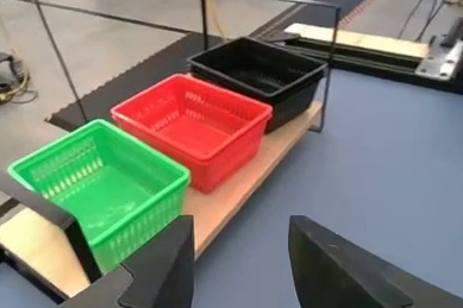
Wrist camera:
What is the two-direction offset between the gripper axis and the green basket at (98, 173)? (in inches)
left 5.2in and down 3.9in
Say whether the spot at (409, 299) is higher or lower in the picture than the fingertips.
lower
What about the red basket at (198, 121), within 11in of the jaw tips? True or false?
false
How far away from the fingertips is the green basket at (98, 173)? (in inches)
13.7in
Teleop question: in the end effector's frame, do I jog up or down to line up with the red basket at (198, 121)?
down
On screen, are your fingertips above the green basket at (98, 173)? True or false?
false
